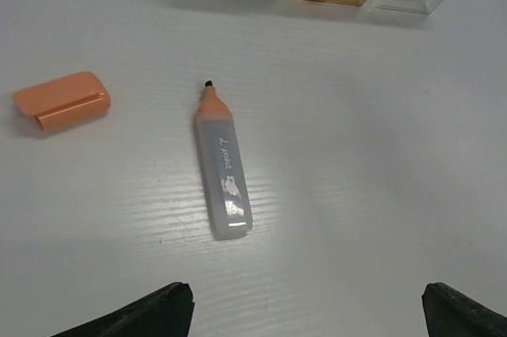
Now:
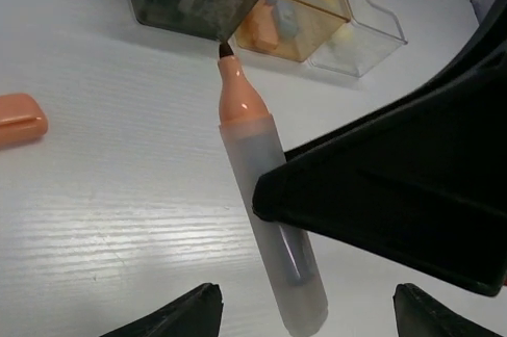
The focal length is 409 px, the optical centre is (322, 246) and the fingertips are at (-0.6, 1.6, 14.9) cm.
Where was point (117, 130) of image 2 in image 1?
[174, 99]
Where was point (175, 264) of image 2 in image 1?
[234, 226]
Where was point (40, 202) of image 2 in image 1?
[107, 172]
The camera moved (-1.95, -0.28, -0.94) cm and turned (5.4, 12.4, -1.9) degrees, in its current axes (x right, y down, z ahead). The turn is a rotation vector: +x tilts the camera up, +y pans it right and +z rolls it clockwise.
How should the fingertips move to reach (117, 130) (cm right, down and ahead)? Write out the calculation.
Same point in image 1: (174, 99)
Lens distortion: small
Corrected for the turn = (174, 99) rotated by (-5.4, -12.4, 1.9) degrees = (75, 121)
Parallax in x = 75 - 117 = -42 px
Pixels from centre = 75 - 322 = -247 px
Depth = (focal length * move right - pixels from centre * move ahead) / parallax = (409 * (-1.95) - (-247) * (-0.94)) / (-42) = (-797.55 - 232.18) / (-42) = -1029.73 / (-42) = 24.5 cm
Right of the camera: about -12.5 cm
Down from the camera: about -7.0 cm
From the fingertips = (right, down, depth) - fingertips = (-12.5, -7.0, 24.5) - (-0.6, 1.6, 14.9) = (-11.9, -8.6, 9.6) cm
Between the fingers? no
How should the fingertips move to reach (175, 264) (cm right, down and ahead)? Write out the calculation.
Same point in image 1: (234, 226)
Lens distortion: small
Corrected for the turn = (234, 226) rotated by (-5.4, -12.4, 1.9) degrees = (135, 260)
Parallax in x = 135 - 175 = -40 px
Pixels from centre = 135 - 322 = -187 px
Depth = (focal length * move right - pixels from centre * move ahead) / parallax = (409 * (-1.95) - (-187) * (-0.94)) / (-40) = (-797.55 - 175.78) / (-40) = -973.33 / (-40) = 24.3 cm
Right of the camera = (x - centre x) * depth / focal length = (175 - 322) * 24.3 / 409 = -8.7 cm
Down from the camera = (y - centre y) * depth / focal length = (264 - 246) * 24.3 / 409 = 1.1 cm
From the fingertips = (right, down, depth) - fingertips = (-8.7, 1.1, 24.3) - (-0.6, 1.6, 14.9) = (-8.1, -0.5, 9.4) cm
Between the fingers? no
